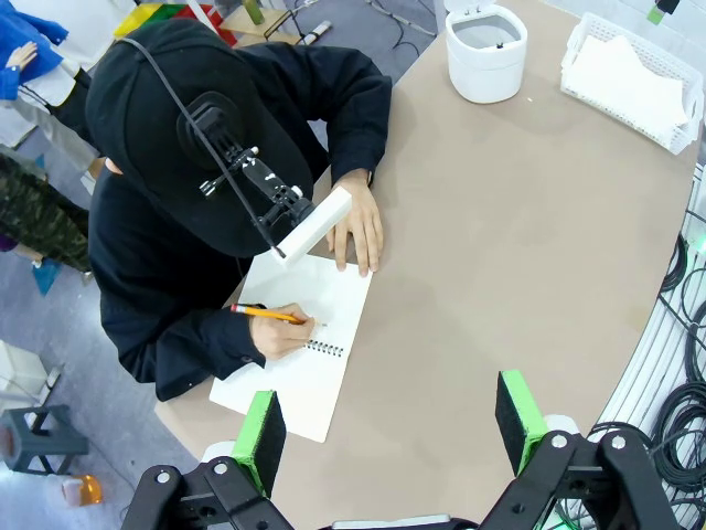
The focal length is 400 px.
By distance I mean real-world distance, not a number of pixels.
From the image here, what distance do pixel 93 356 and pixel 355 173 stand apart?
164.6cm

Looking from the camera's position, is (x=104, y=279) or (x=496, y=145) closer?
(x=104, y=279)

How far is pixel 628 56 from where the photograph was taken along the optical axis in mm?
587

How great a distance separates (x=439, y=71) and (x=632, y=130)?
44.5 cm

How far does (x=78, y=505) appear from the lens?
4.048 ft

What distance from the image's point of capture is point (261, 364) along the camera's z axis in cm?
53.9

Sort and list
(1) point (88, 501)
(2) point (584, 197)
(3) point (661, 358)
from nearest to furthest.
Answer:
1. (3) point (661, 358)
2. (2) point (584, 197)
3. (1) point (88, 501)

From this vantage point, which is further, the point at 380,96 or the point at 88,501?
the point at 88,501

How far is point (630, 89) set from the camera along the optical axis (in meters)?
0.584

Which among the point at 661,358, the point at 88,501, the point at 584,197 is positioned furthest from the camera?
the point at 88,501

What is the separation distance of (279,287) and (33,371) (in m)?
1.754

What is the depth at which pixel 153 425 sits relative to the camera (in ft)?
4.768

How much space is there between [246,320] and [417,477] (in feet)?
1.067

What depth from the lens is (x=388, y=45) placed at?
67.13 inches

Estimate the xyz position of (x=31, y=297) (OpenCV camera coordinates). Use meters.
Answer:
(-1.743, 0.133, 1.749)

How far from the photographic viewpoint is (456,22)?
1.943ft

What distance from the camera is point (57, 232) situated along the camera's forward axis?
1324 millimetres

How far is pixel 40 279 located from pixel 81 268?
535 millimetres

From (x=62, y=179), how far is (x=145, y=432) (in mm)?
1577

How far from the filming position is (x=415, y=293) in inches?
24.05

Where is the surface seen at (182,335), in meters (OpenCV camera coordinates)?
(-0.229, 0.087, 0.533)

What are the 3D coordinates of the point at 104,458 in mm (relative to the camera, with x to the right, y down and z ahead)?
(-1067, 822, 1423)

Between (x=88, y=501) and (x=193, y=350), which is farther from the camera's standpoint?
(x=88, y=501)
